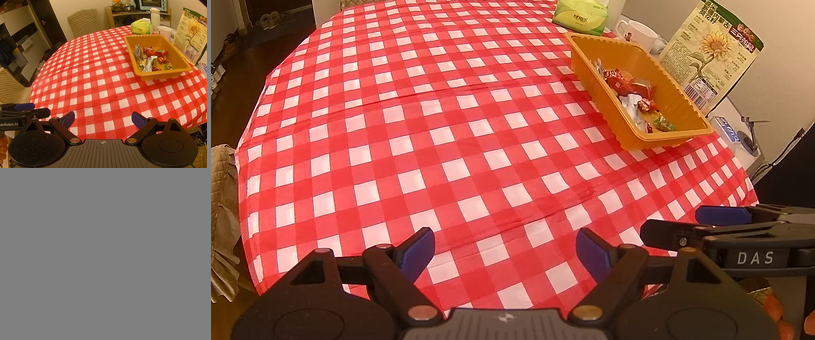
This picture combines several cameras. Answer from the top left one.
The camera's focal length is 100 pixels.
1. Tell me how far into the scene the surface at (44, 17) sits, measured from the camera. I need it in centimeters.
198.5 cm.
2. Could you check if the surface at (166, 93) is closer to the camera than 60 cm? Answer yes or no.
Yes.
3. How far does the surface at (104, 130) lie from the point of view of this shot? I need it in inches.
9.9 in.
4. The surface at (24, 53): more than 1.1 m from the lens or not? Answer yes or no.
Yes.
